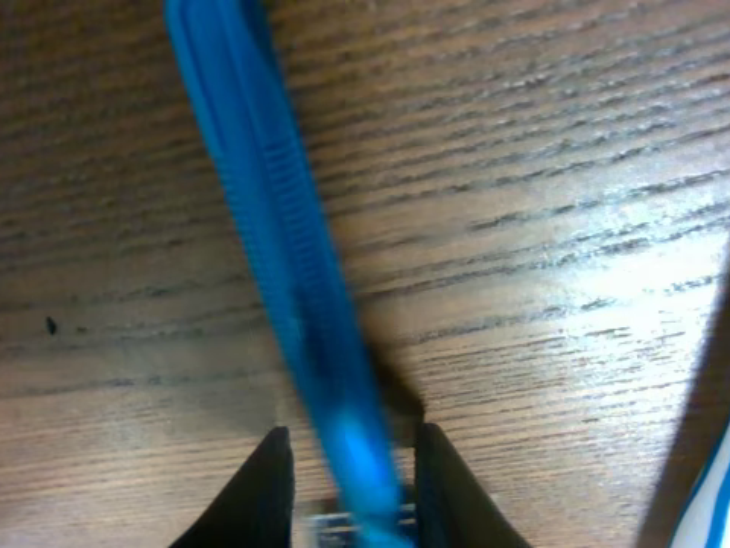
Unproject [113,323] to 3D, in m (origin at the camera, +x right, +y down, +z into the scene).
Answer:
(-0.047, 0.009, 0.090)

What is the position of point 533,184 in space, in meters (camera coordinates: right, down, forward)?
(0.025, -0.013, 0.075)

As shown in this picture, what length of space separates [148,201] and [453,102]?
4.9cm

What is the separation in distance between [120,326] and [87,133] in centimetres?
3.6

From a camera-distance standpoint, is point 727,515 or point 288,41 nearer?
point 288,41

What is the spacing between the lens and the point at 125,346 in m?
0.09

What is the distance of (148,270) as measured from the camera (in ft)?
0.28

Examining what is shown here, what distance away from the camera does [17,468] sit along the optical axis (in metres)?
0.11

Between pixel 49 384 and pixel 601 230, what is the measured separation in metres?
0.11

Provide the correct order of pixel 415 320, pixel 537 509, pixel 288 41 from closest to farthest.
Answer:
pixel 288 41 → pixel 415 320 → pixel 537 509

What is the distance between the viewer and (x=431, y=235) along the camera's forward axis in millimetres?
80

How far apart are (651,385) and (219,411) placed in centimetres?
8.4

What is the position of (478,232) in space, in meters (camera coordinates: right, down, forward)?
(0.018, -0.007, 0.079)

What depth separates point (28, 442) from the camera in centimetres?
10.8

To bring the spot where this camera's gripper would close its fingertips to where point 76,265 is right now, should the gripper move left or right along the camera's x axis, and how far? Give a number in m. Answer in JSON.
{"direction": "left", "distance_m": 0.046}

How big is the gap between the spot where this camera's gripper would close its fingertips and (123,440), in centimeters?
5.0

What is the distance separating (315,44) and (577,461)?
0.10 metres

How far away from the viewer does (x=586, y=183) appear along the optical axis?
75 millimetres

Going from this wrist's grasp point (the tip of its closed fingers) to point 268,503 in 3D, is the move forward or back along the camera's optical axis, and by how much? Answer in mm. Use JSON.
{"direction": "back", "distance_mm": 27}

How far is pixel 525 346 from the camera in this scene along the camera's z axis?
9.0 cm

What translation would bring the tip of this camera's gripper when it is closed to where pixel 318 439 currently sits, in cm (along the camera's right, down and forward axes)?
(-0.4, -0.2, 0.2)

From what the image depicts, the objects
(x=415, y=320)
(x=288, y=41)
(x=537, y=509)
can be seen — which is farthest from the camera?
(x=537, y=509)

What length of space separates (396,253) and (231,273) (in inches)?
1.11

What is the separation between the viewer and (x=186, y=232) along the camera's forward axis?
0.263ft

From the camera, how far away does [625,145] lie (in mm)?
72

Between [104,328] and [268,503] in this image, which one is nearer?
[268,503]

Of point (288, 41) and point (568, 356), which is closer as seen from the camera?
point (288, 41)
